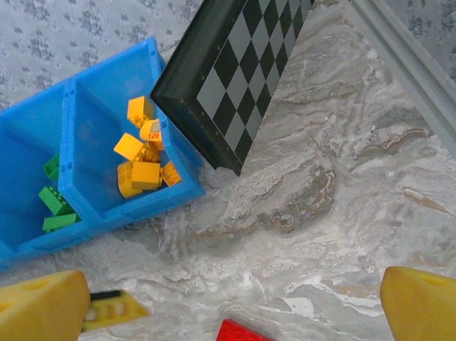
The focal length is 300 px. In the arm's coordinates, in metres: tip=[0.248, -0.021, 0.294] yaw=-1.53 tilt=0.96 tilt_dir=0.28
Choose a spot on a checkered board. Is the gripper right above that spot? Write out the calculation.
Checkered board: at (233, 64)
Going straight down, the gripper lands at: (315, 312)
Gap right in the picture: about -0.045 m
Gap up in the picture: about 0.255 m
Picture right, in the arm's axes = (cos(yaw), sin(yaw)) = (cos(-1.53), sin(-1.53)) = (0.041, -0.999)
Picture up, in the arm's axes = (-sin(yaw), cos(yaw)) = (0.999, 0.041)
Move = gap right * picture right + gap up * picture up = -0.045 * (0.041, -0.999) + 0.255 * (0.999, 0.041) = (0.253, 0.055) m
Goal = tip + move = (0.248, -0.021) + (0.253, 0.055) = (0.501, 0.034) m
Distance to move = sqrt(0.253^2 + 0.055^2) = 0.259 m
Lined up (within 0.02 m)? 0.259 >= 0.02, so no
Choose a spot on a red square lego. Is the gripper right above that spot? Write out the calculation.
Red square lego: at (235, 338)
Going straight down, the gripper lands at: (315, 312)
Gap right in the picture: about -0.088 m
Gap up in the picture: about -0.025 m
Picture right, in the arm's axes = (cos(yaw), sin(yaw)) = (cos(-1.53), sin(-1.53)) = (0.041, -0.999)
Picture up, in the arm's axes = (-sin(yaw), cos(yaw)) = (0.999, 0.041)
Move = gap right * picture right + gap up * picture up = -0.088 * (0.041, -0.999) + (-0.025) * (0.999, 0.041) = (-0.029, 0.087) m
Goal = tip + move = (0.248, -0.021) + (-0.029, 0.087) = (0.219, 0.066) m
Distance to move = sqrt((-0.029)^2 + 0.087^2) = 0.092 m
Lined up (within 0.02 m)? 0.092 >= 0.02, so no
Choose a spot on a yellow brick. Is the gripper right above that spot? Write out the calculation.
Yellow brick: at (145, 176)
Going straight down, the gripper lands at: (315, 312)
Gap right in the picture: about -0.213 m
Gap up in the picture: about 0.183 m
Picture right, in the arm's axes = (cos(yaw), sin(yaw)) = (cos(-1.53), sin(-1.53)) = (0.041, -0.999)
Picture up, in the arm's axes = (-sin(yaw), cos(yaw)) = (0.999, 0.041)
Move = gap right * picture right + gap up * picture up = -0.213 * (0.041, -0.999) + 0.183 * (0.999, 0.041) = (0.174, 0.220) m
Goal = tip + move = (0.248, -0.021) + (0.174, 0.220) = (0.422, 0.199) m
Distance to move = sqrt(0.174^2 + 0.220^2) = 0.280 m
Lined up (within 0.02 m)? 0.280 >= 0.02, so no
